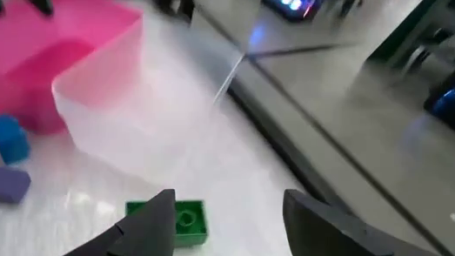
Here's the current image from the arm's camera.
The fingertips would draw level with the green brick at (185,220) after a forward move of 4.1 in.
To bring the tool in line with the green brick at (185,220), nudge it left.
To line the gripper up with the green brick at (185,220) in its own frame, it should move 0.9 in left and 3.0 in down.
